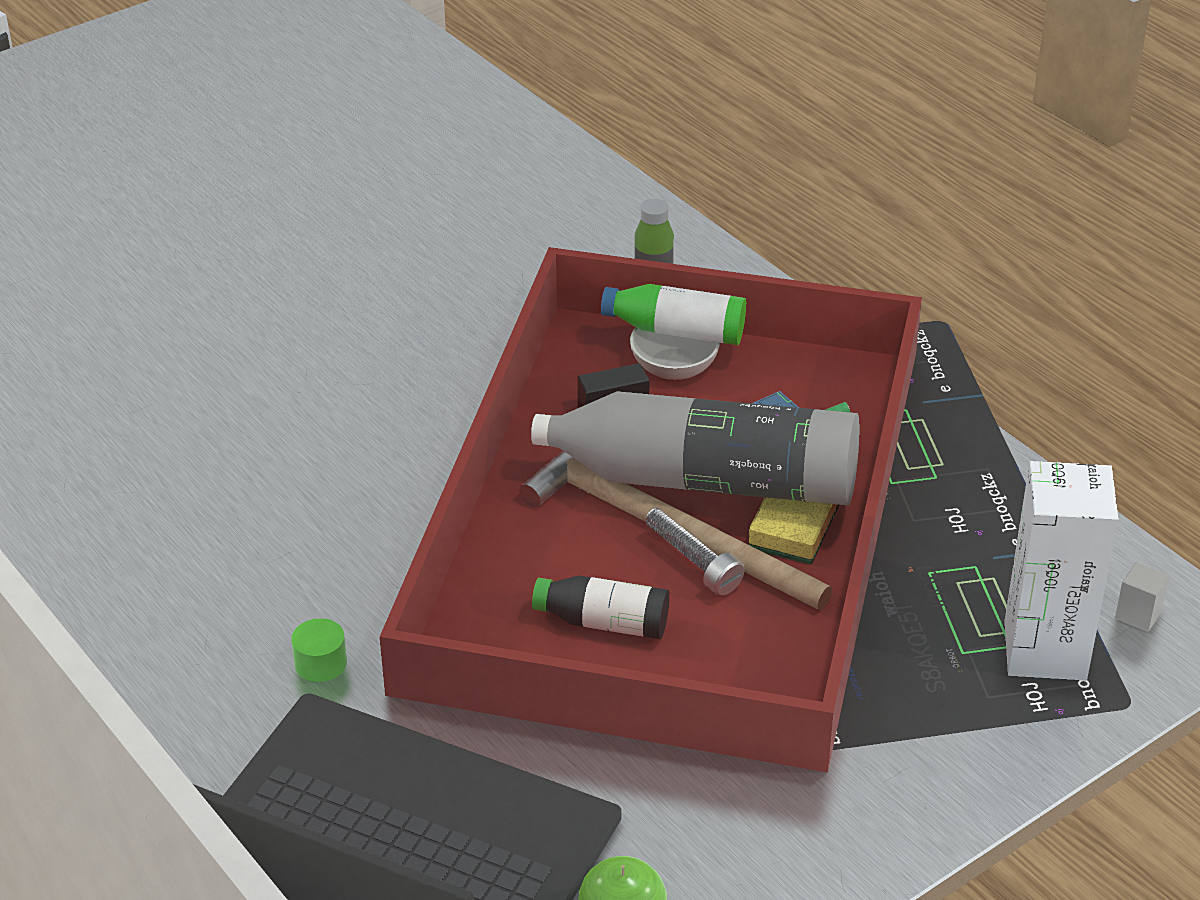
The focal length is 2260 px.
The estimated depth of the surface at <1048, 646> from the camera is 2.0m.
The distance between the lens and the laptop at <405, 815> is 1.9m.
The bolt at <714, 566> appears at a camera distance of 2.1m.
The distance between the lens and the box at <1060, 569> is 2.0m.
Relative to the camera, the surface at <1070, 110> is deeper than the block at <1142, 597> by 2.4m.
In the comparison between the surface at <1076, 315> and the surface at <814, 364>, the closer to the camera is the surface at <814, 364>.
The distance from the camera to the surface at <882, 330> is 2.4m.
The surface at <711, 511> sits 2.2m from the camera.
